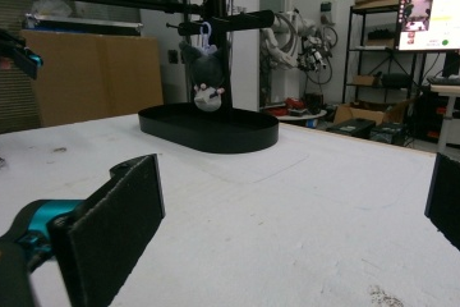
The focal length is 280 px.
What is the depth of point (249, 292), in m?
0.167
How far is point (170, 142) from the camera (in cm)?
44.4
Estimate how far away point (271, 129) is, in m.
0.419
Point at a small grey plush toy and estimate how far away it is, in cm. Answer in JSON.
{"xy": [201, 58], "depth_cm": 49.0}
